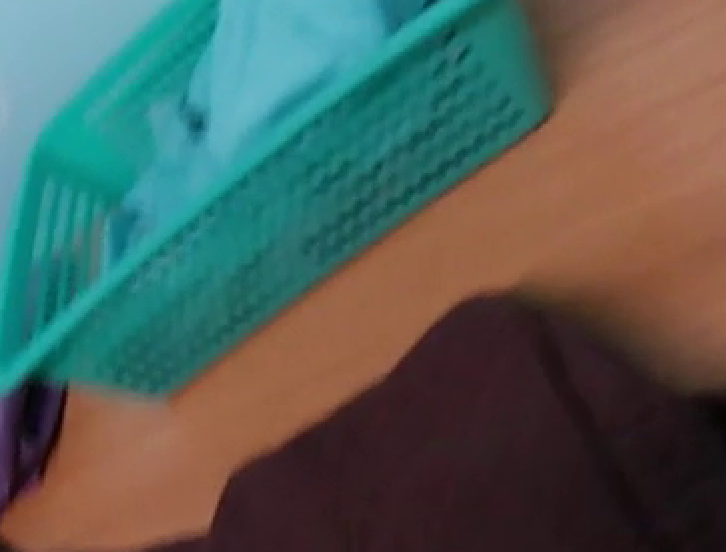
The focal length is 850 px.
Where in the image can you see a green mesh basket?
(283,229)

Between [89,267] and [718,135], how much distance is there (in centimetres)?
39.3

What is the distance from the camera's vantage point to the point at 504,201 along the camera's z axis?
1.296ft

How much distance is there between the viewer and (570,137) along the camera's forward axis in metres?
0.392

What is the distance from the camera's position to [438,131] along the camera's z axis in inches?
15.06

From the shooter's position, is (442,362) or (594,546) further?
(442,362)

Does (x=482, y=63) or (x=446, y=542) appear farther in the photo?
(x=482, y=63)

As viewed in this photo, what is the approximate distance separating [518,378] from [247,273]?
16.6 cm

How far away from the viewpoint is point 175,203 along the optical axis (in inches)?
20.15

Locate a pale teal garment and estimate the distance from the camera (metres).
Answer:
[283, 7], 0.416 metres

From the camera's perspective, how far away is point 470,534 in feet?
0.911

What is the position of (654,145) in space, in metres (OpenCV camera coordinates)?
(0.128, -0.060, 0.356)

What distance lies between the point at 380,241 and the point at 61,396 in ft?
0.904

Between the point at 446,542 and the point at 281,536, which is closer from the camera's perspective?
the point at 446,542

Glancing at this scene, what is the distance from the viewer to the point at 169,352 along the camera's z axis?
17.50 inches

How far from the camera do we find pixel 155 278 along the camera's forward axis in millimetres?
393

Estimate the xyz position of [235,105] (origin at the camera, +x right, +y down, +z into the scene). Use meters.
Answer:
(-0.066, -0.088, 0.425)

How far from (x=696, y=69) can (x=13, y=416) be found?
0.464 m

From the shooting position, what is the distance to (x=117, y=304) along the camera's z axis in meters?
0.398
